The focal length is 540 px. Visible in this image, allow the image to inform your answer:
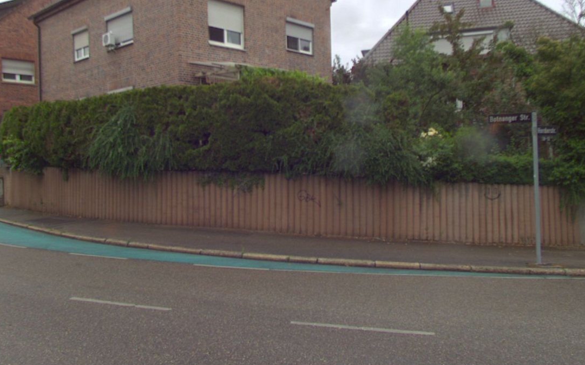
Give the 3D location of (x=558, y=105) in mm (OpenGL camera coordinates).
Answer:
(6717, 1921, -14228)

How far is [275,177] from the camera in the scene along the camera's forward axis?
14.8 metres

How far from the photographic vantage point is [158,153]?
1508 cm

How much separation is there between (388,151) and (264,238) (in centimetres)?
385

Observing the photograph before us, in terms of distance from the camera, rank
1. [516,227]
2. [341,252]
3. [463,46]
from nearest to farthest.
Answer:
[341,252], [516,227], [463,46]

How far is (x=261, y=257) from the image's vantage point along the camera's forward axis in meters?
11.1

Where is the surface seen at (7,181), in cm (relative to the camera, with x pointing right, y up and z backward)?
(-1160, 3, -2112)

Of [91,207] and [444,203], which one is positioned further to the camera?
[91,207]

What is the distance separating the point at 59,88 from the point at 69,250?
44.6 feet

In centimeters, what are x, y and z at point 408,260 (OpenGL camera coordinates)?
(226, -150, -1088)

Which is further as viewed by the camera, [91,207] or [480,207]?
[91,207]

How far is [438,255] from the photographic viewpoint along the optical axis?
39.4ft

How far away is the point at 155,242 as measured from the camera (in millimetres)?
12667

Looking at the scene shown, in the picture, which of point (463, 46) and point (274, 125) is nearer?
point (274, 125)

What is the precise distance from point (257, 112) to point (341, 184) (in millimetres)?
2917

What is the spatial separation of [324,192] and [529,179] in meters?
5.38

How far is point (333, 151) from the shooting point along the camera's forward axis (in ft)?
46.2

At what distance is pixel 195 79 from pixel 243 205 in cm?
545

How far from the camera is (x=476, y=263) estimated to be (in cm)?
1077

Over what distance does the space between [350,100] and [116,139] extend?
6811mm

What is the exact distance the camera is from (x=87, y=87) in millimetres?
21593

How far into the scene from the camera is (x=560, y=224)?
14999 millimetres

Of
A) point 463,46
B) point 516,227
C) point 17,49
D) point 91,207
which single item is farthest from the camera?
point 17,49
